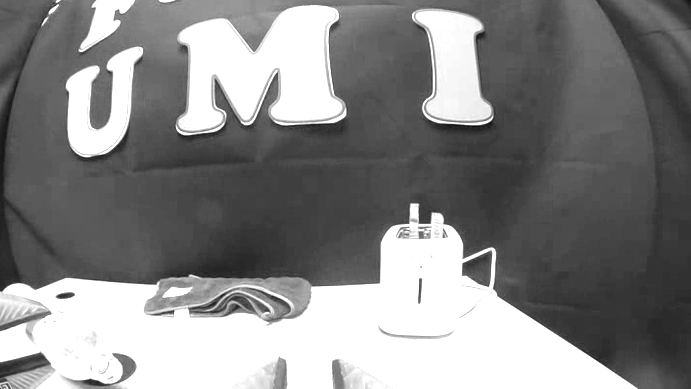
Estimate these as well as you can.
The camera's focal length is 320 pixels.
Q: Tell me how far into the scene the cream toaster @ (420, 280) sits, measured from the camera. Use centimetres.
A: 45.3
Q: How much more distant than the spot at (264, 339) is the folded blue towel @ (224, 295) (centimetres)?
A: 12.1
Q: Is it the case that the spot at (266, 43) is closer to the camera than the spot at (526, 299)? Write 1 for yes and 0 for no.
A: 1
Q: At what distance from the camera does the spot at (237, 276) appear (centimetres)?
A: 70.3
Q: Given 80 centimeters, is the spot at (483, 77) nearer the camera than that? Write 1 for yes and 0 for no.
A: 1
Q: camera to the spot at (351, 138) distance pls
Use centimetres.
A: 64.7
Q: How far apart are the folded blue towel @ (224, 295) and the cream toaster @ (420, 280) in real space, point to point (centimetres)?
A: 38.6
